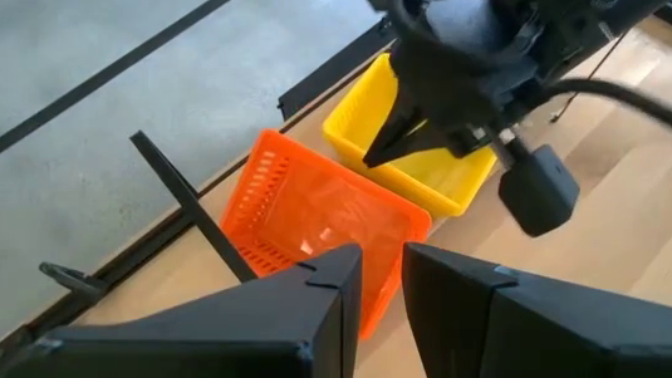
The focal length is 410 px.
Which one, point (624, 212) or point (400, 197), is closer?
point (400, 197)

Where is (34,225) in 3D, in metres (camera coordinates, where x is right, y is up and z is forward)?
(-1.006, -0.122, 1.359)

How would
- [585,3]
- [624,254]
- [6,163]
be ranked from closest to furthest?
1. [585,3]
2. [624,254]
3. [6,163]

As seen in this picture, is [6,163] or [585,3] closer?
[585,3]

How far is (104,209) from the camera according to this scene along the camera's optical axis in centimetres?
137.3

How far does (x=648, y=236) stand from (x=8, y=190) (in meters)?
1.790

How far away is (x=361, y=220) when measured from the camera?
1.304 ft

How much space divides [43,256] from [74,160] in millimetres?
359

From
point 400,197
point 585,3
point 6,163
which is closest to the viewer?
point 585,3

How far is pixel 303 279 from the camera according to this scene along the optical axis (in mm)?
76

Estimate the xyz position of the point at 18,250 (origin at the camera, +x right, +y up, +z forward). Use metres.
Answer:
(-1.035, -0.201, 1.325)

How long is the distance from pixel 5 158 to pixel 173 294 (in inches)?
58.06

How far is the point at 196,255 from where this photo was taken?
0.460 meters

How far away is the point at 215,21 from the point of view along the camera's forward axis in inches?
68.60

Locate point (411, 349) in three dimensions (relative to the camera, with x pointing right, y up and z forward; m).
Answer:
(0.077, -0.164, 0.410)

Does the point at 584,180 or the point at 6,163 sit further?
the point at 6,163

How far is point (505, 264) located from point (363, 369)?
191 millimetres

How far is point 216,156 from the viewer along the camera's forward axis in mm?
1444

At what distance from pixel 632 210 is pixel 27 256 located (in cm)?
160.3

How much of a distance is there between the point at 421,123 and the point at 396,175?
10.2 cm

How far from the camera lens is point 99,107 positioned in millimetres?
1568

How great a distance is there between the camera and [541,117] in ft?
1.564

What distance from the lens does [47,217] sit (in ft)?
4.498
